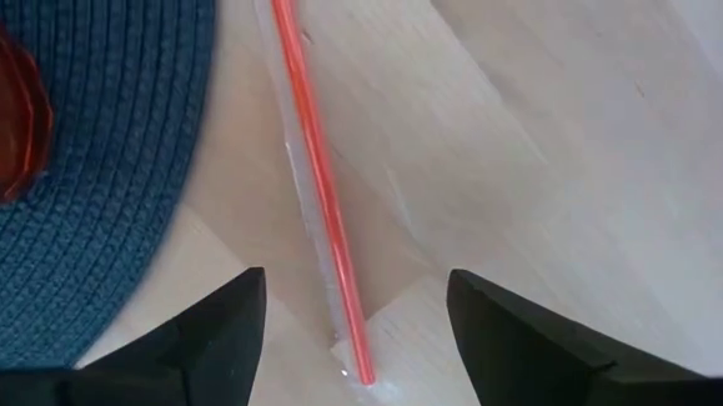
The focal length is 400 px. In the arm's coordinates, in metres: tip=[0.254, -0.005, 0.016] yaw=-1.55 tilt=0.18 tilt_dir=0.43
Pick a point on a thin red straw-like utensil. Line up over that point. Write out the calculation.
Thin red straw-like utensil: at (324, 186)
Going straight down, the gripper lands at: (361, 255)
Offset right in the picture ~ -0.012 m
Offset up in the picture ~ 0.024 m
Picture right, in the arm's axes = (cos(yaw), sin(yaw)) = (cos(-1.55), sin(-1.55)) = (0.021, -1.000)
Picture up, in the arm's axes = (-sin(yaw), cos(yaw)) = (1.000, 0.021)
Move = offset right * picture right + offset up * picture up = -0.012 * (0.021, -1.000) + 0.024 * (1.000, 0.021) = (0.024, 0.013) m
Goal = tip + move = (0.254, -0.005) + (0.024, 0.013) = (0.278, 0.008) m
Distance to move = sqrt(0.024**2 + 0.013**2) = 0.027 m
Lined up to begin with (within 0.02 m)? 0.027 >= 0.02, so no
